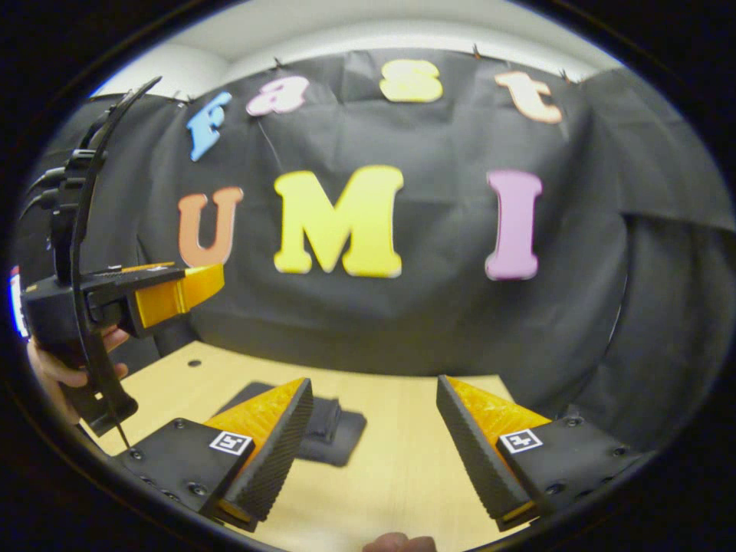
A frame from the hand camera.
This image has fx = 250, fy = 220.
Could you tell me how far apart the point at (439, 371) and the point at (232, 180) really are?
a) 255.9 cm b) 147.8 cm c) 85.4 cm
c
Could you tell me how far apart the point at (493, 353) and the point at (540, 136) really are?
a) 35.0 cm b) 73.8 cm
b
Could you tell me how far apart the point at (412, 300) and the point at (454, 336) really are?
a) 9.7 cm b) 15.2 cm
b
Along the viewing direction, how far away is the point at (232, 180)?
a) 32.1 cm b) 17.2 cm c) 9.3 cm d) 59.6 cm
d
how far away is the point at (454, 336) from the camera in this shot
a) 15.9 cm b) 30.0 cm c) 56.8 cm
c
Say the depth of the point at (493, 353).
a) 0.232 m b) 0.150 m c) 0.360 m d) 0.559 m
d
